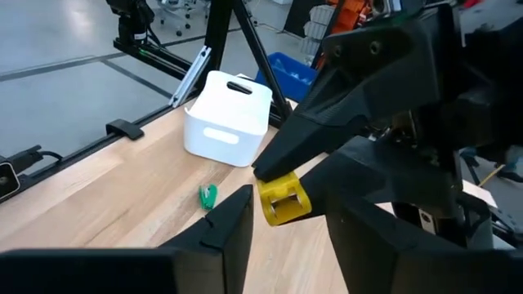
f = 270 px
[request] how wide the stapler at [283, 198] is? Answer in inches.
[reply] Approximately 0.7 in.
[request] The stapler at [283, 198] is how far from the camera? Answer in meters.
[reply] The depth is 0.102 m.
